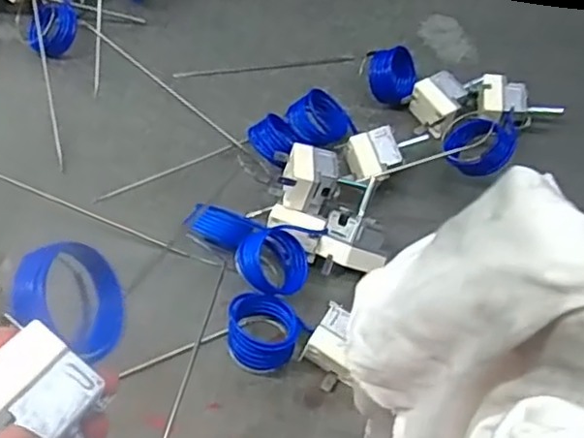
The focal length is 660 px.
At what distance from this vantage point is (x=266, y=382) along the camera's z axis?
1.312 ft

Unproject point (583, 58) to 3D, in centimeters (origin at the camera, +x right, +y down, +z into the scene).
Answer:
(22.5, -12.4, 51.1)

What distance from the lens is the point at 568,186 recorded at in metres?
0.459

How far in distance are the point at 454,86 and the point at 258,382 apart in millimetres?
253

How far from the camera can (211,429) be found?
38.7cm

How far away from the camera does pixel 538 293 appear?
185 millimetres

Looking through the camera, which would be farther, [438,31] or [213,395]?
[438,31]

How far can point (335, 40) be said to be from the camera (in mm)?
560

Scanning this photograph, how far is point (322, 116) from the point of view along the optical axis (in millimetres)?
474

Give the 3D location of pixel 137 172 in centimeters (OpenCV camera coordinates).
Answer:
(-11.7, -3.6, 49.6)

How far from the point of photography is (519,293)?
19.1 cm

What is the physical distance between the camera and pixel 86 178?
1.610 ft

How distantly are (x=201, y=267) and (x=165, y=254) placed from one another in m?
0.029

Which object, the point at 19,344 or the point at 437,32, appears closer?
the point at 19,344

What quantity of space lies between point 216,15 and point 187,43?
4.2 centimetres

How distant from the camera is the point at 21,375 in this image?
0.185m

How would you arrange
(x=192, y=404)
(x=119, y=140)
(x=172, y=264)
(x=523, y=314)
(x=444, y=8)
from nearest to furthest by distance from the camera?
(x=523, y=314), (x=192, y=404), (x=172, y=264), (x=119, y=140), (x=444, y=8)

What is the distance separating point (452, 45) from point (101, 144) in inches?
11.58

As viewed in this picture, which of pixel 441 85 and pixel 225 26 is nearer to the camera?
pixel 441 85

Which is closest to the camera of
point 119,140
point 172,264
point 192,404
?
point 192,404

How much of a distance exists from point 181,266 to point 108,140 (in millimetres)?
125

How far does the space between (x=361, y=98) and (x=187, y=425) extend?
0.278m

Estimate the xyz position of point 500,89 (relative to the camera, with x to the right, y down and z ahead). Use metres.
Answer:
(0.149, -0.093, 0.473)
